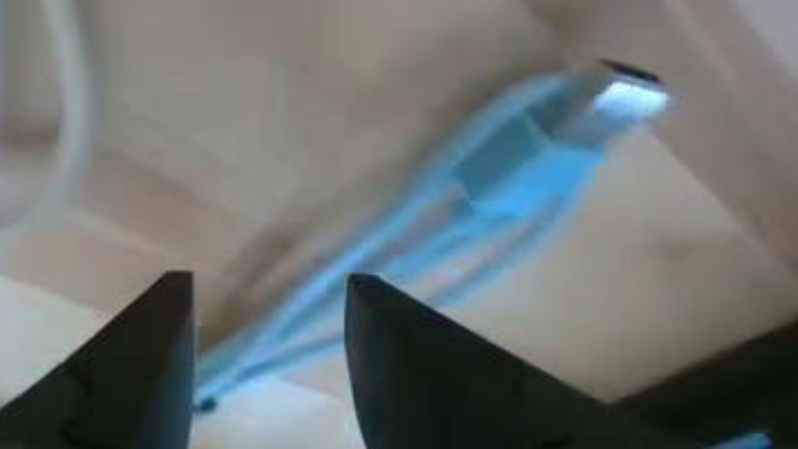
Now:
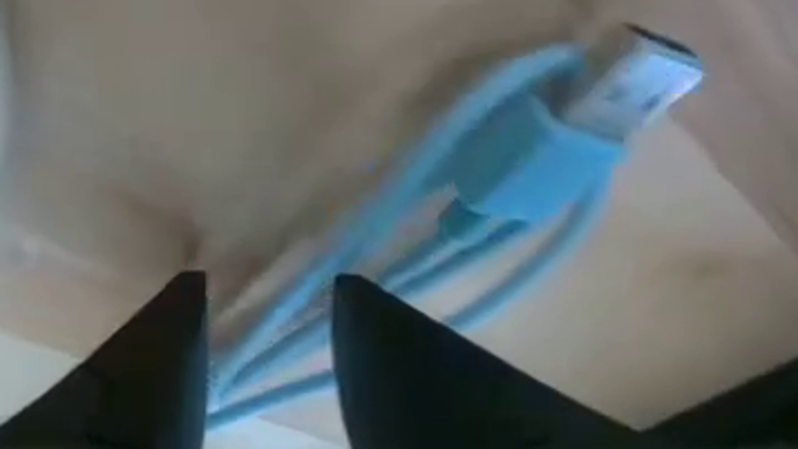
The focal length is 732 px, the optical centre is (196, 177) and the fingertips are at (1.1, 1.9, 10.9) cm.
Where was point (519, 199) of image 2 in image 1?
[511, 199]
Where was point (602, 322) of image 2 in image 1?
[584, 297]
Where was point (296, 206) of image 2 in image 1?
[323, 195]
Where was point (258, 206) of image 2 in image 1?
[289, 195]
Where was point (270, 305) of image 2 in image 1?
[299, 280]
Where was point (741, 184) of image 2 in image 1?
[709, 184]
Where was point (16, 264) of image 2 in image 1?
[81, 241]
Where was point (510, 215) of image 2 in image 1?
[503, 212]
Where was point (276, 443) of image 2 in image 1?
[292, 402]
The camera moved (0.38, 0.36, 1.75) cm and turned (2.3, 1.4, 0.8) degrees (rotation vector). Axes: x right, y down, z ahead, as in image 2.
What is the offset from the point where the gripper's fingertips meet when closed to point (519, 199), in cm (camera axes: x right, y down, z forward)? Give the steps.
Match in image 1: (511, 199)
Lens distortion: small
With the camera's turn undone = (511, 199) rotated by (-2.3, -1.4, -0.8) degrees = (491, 224)
Parallax in x = 491 − 519 = -28 px
Pixels from centre = 491 − 196 = 295 px
Depth = (focal length × move right − pixels from centre × move ahead) ÷ parallax = (732 × 0.38 − 295 × 1.75) ÷ (-28) = (278.16 − 516.25) ÷ (-28) = -238.09 ÷ (-28) = 8.5 cm
Right of the camera = (x − centre x) × depth ÷ focal length = (519 − 196) × 8.5 ÷ 732 = 3.8 cm
Down from the camera = (y − centre y) × depth ÷ focal length = (199 − 177) × 8.5 ÷ 732 = 0.3 cm
From the fingertips = (right, down, depth) − fingertips = (3.8, 0.3, 8.5) − (1.1, 1.9, 10.9) = (2.7, -1.6, -2.4) cm
Between the fingers? no
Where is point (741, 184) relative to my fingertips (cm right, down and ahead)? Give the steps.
Match in image 1: (709, 184)
Lens distortion: small
With the camera's turn undone = (709, 184) rotated by (-2.3, -1.4, -0.8) degrees = (684, 206)
Parallax in x = 684 − 741 = -57 px
Pixels from centre = 684 − 196 = 488 px
Depth = (focal length × move right − pixels from centre × move ahead) ÷ parallax = (732 × 0.38 − 488 × 1.75) ÷ (-57) = (278.16 − 854) ÷ (-57) = -575.84 ÷ (-57) = 10.1 cm
Right of the camera = (x − centre x) × depth ÷ focal length = (741 − 196) × 10.1 ÷ 732 = 7.5 cm
Down from the camera = (y − centre y) × depth ÷ focal length = (184 − 177) × 10.1 ÷ 732 = 0.1 cm
From the fingertips = (right, down, depth) − fingertips = (7.5, 0.1, 10.1) − (1.1, 1.9, 10.9) = (6.4, -1.8, -0.8) cm
Between the fingers? no
